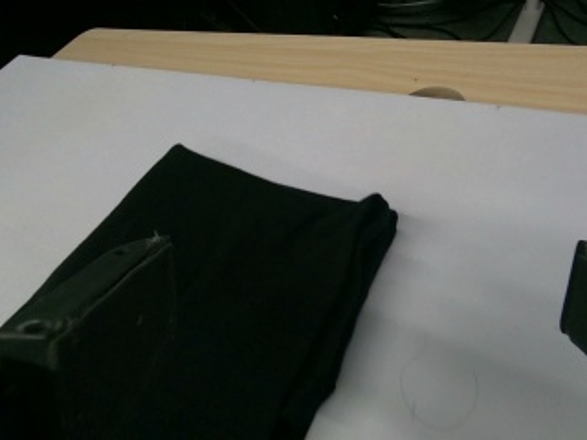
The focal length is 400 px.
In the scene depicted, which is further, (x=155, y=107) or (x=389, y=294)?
(x=155, y=107)

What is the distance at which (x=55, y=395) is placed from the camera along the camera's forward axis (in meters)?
0.056

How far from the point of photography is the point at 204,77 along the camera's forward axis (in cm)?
37.6

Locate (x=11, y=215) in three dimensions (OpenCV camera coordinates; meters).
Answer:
(-0.228, -0.004, 0.343)

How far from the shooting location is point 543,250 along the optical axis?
0.584ft

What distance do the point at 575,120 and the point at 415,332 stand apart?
15.6 centimetres

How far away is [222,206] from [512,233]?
0.555 ft

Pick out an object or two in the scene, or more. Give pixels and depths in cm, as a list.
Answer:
- faint circle (437,389): 16.1 cm

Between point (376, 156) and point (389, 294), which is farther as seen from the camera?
point (376, 156)

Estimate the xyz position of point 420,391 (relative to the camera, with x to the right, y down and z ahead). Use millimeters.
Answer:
(54, 72, 163)

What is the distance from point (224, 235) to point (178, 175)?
0.075 m

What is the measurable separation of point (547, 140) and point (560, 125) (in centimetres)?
1.4

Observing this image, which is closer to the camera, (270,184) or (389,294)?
(389,294)

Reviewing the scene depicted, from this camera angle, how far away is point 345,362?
0.596 ft

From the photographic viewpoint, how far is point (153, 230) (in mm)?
268

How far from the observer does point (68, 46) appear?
597 mm

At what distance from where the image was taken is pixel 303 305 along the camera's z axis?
0.616 feet

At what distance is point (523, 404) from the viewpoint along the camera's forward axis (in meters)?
0.147
